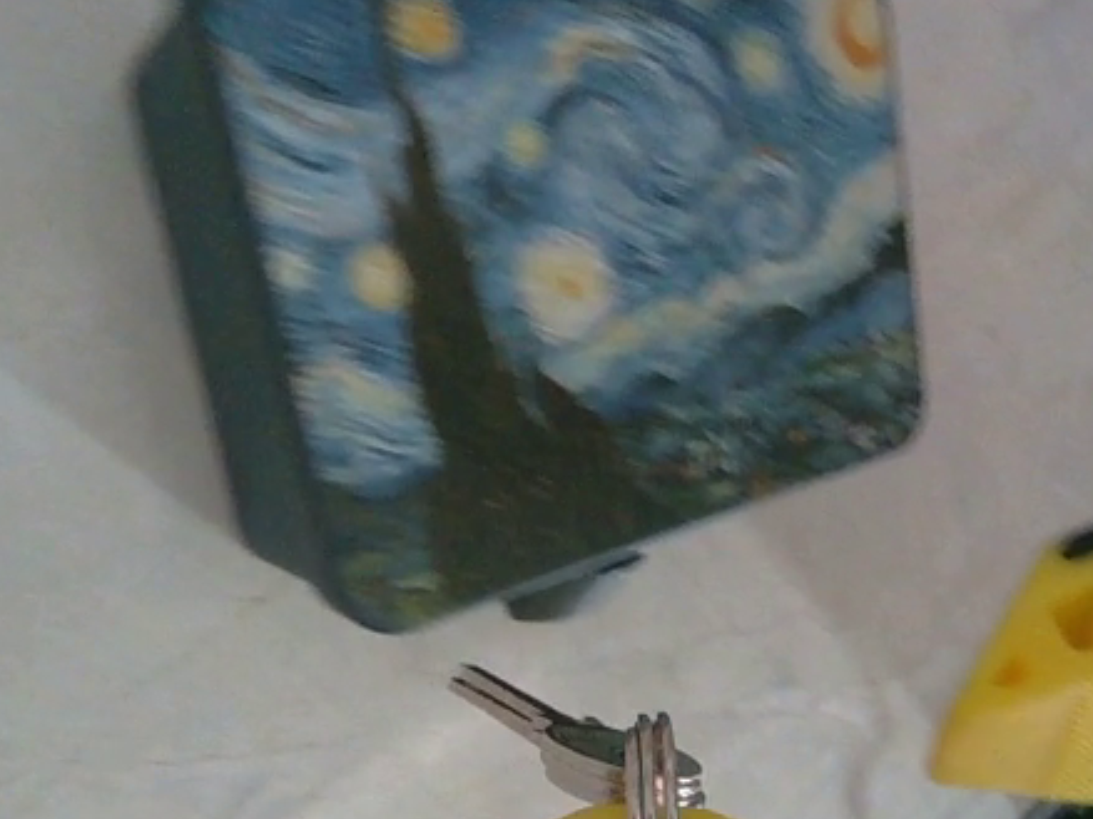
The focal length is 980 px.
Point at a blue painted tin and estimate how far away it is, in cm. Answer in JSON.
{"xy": [553, 217], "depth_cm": 19.8}
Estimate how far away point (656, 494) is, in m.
0.221
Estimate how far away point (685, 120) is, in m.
0.216
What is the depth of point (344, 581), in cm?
18.0
